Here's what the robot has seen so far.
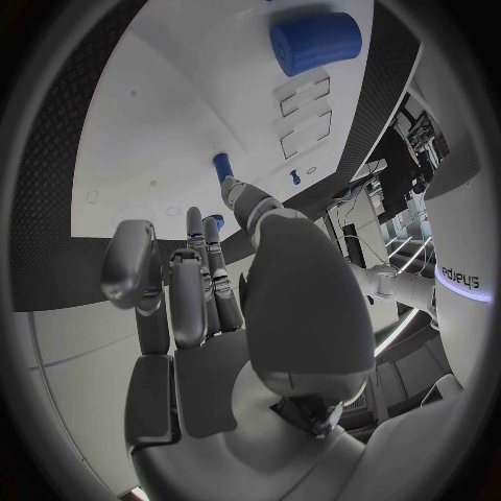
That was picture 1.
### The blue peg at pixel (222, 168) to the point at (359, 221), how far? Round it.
The real-world distance between the blue peg at pixel (222, 168) and the point at (359, 221) is approximately 60 inches.

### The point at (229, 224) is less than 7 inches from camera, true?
no

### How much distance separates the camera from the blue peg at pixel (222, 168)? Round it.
The z-distance from the camera to the blue peg at pixel (222, 168) is 5 inches.

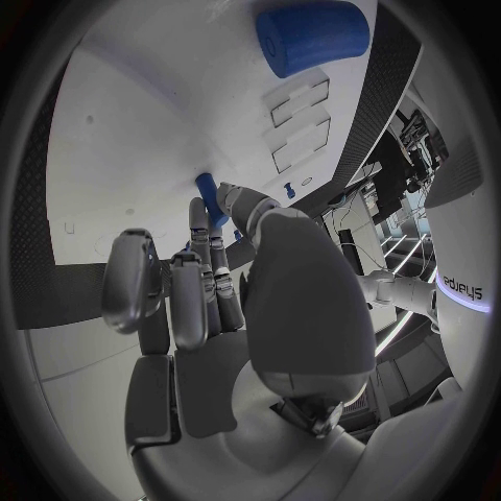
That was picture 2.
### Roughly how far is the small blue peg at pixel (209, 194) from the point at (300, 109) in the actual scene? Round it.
The 3D distance between the small blue peg at pixel (209, 194) and the point at (300, 109) comes to 4 inches.

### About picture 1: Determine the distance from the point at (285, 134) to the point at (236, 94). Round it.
A string stretched from the point at (285, 134) to the point at (236, 94) would measure 3 inches.

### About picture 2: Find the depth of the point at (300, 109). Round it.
In camera coordinates, the point at (300, 109) has a depth of 4 inches.

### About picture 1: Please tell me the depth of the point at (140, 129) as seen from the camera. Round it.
The photo places the point at (140, 129) at a depth of 3 inches.

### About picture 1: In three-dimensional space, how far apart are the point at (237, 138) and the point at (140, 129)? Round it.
The direct distance between the point at (237, 138) and the point at (140, 129) works out to 4 inches.

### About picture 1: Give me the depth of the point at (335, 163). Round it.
From where the picture was taken, the point at (335, 163) is about 11 inches away.

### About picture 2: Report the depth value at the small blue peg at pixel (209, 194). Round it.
The small blue peg at pixel (209, 194) appears at a camera distance of 5 inches.

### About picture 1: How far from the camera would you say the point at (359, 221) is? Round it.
As far as I can tell, the point at (359, 221) is 44 inches from the camera.

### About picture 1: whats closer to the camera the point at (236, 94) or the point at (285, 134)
When the point at (236, 94) and the point at (285, 134) are compared by distance to the camera, the closer is the point at (236, 94).

